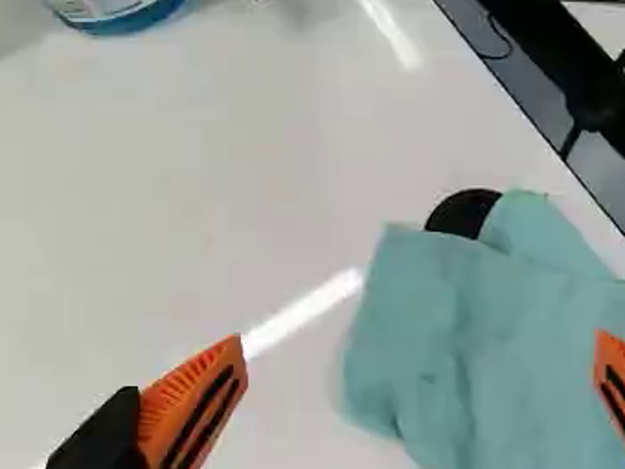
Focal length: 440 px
Input: Is the camera closer to pixel (250, 181) than to pixel (390, 379)?
A: Yes
B: No
Output: B
Input: Is pixel (405, 151) more distant from the camera than 58 cm?
A: No
B: Yes
Output: A
Input: Are the camera and pixel (271, 184) separated by more than 20 cm?
A: Yes
B: No
Output: A
Input: Guess how far pixel (361, 269) is from the lens.
A: 71.8 cm
B: 330.2 cm
C: 154.0 cm
D: 33.5 cm
Output: D
Input: Estimate the distance from the camera to pixel (142, 297).
A: 37.1 cm
B: 69.1 cm
C: 19.9 cm
Output: A
Input: I need to know if pixel (8, 320) is closer than 90 cm to the camera.
A: No
B: Yes
Output: B
Input: What's the as-the-crow-flies distance from pixel (271, 184) to pixel (142, 297)?
A: 27.5 cm
B: 12.8 cm
Output: B
Input: Next, the distance between pixel (250, 181) and pixel (361, 269).
A: 21.2 cm
B: 3.4 cm
C: 6.3 cm
D: 11.5 cm
Output: D
